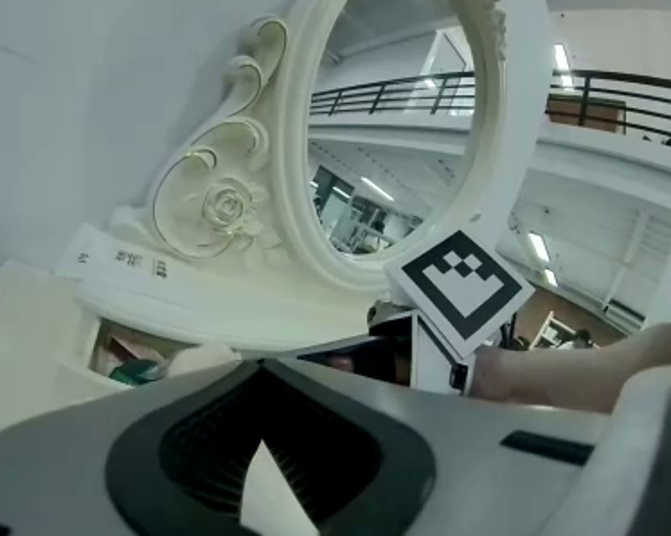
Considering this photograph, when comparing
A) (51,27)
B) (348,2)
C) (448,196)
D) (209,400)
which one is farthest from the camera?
(448,196)

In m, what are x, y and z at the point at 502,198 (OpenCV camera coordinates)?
(0.505, -0.189, 0.782)

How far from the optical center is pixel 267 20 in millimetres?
228

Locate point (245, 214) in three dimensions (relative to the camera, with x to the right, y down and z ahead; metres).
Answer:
(-0.114, -0.068, 0.331)

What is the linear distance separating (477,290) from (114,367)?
25.6 cm

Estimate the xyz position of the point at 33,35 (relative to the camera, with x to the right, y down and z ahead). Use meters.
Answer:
(-0.308, -0.255, 0.107)

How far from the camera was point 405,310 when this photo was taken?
0.150 meters

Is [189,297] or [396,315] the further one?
[189,297]

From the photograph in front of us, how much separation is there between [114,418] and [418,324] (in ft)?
0.434

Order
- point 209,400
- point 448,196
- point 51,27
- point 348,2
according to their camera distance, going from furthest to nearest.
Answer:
1. point 448,196
2. point 348,2
3. point 51,27
4. point 209,400

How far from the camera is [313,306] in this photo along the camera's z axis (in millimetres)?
466

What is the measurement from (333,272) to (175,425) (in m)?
0.400

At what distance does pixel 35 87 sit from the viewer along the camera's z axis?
13.6 cm

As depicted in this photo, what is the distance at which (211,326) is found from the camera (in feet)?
0.787

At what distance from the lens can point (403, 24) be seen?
0.375 metres

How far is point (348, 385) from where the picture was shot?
0.093 metres

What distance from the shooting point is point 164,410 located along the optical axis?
0.065 meters

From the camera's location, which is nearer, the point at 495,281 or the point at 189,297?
the point at 495,281

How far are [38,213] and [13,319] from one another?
13.7 cm

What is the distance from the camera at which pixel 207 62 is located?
0.234 m

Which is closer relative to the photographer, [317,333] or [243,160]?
[243,160]

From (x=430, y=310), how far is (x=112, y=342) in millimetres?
240

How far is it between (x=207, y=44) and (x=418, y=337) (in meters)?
0.349
